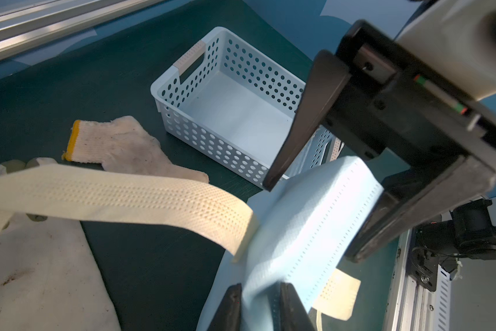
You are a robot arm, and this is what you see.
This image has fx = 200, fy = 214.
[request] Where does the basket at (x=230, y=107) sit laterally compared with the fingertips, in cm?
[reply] left 6.6
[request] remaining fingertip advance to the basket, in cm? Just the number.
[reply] 35.2
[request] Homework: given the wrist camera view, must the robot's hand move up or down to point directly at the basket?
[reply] up
